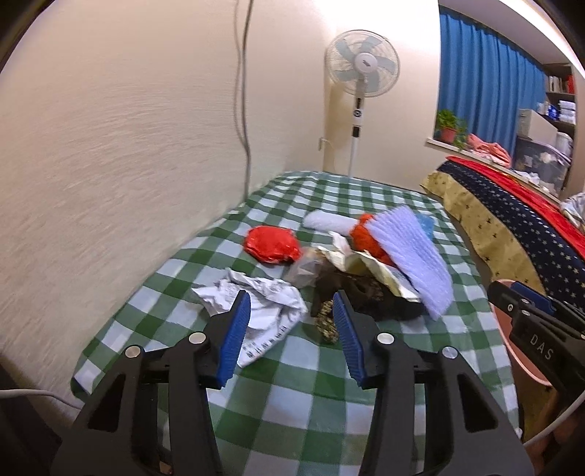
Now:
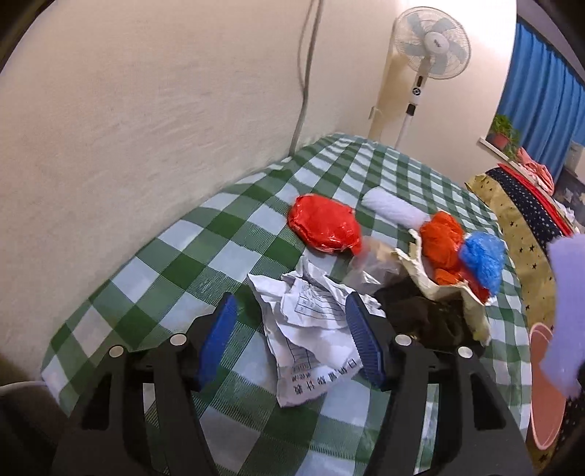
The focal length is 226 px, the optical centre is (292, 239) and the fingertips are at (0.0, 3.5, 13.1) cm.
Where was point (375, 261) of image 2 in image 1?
[306, 259]
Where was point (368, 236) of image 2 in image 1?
[307, 246]
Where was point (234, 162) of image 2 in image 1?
[202, 213]
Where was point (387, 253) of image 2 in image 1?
[313, 252]
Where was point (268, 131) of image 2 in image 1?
[224, 185]
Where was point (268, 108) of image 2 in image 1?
[219, 168]
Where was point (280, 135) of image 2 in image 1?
[235, 186]
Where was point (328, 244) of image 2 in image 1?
[274, 257]
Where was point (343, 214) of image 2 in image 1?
[283, 234]
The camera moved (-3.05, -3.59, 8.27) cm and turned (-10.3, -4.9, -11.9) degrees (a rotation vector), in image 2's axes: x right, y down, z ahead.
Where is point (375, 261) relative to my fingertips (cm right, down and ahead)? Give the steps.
Match in image 1: (306, 259)
Lens distortion: too large to triangulate
Estimated depth: about 17.6 cm
Right of the camera: about 6.8 cm
Down from the camera: about 1.9 cm
Offset = (right, down, depth) - fingertips = (6.8, 1.9, 17.6) - (0.0, 3.5, 13.1) = (6.8, -1.6, 4.5) cm
Between the fingers? no
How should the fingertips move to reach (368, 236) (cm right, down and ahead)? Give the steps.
Match in image 1: (307, 246)
Lens distortion: too large to triangulate
Estimated depth: about 24.2 cm
Right of the camera: about 8.4 cm
Down from the camera: about -0.3 cm
Offset = (right, down, depth) - fingertips = (8.4, -0.3, 24.2) - (0.0, 3.5, 13.1) = (8.4, -3.8, 11.1) cm
Between the fingers? no
